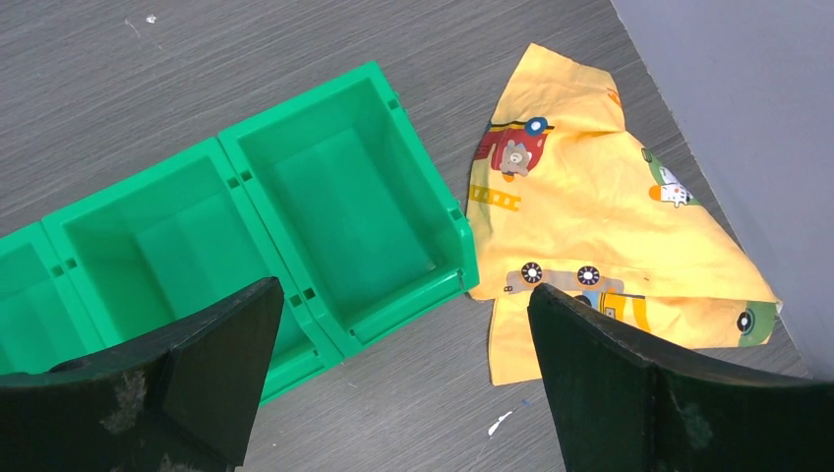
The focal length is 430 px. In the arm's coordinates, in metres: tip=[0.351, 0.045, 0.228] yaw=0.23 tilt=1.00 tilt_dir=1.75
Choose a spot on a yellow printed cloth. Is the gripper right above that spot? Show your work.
Yellow printed cloth: pixel (592, 225)
Where the gripper would land: (389, 294)
Offset right in the image ≈ 0.165 m
Offset up in the image ≈ 0.055 m
Image right, in the arm's axes = (cos(yaw), sin(yaw)) = (cos(0.23), sin(0.23)) = (0.974, 0.228)
Image up, in the arm's axes = (-sin(yaw), cos(yaw)) = (-0.228, 0.974)
Move = offset right * image right + offset up * image up = 0.165 * (0.974, 0.228) + 0.055 * (-0.228, 0.974) = (0.148, 0.091) m
New position = tip + move = (0.351, 0.045) + (0.148, 0.091) = (0.499, 0.136) m
Distance to move = sqrt(0.148^2 + 0.091^2) = 0.174 m
Lined up (within 0.02 m)? 0.174 >= 0.02, so no
